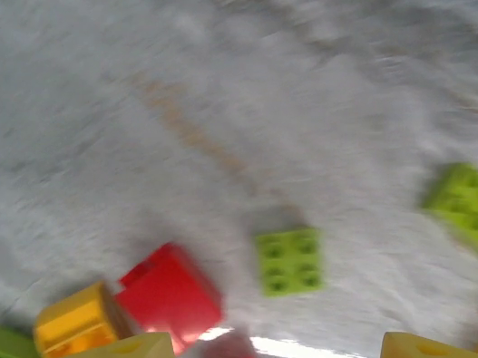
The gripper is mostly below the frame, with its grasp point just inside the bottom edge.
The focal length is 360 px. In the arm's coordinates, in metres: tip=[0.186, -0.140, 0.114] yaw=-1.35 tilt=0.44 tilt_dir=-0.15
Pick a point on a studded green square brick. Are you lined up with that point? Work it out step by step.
Studded green square brick: at (288, 261)
Where the gripper would land: (245, 277)
Gap right in the picture ≈ 0.019 m
Gap up in the picture ≈ 0.011 m
Picture right, in the arm's axes = (cos(yaw), sin(yaw)) = (cos(-1.35), sin(-1.35)) = (0.219, -0.976)
Picture up, in the arm's axes = (-sin(yaw), cos(yaw)) = (0.976, 0.219)
Move = gap right * picture right + gap up * picture up = 0.019 * (0.219, -0.976) + 0.011 * (0.976, 0.219) = (0.015, -0.016) m
Target = tip + move = (0.186, -0.140) + (0.015, -0.016) = (0.201, -0.156) m
Length of the move = sqrt(0.015^2 + (-0.016)^2) = 0.022 m
Lined up (within 0.02 m)? 0.022 >= 0.02, so no
